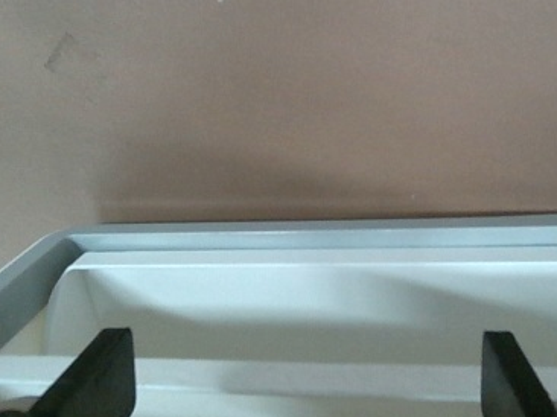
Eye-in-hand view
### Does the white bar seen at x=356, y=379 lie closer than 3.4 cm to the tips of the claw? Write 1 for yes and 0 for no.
1

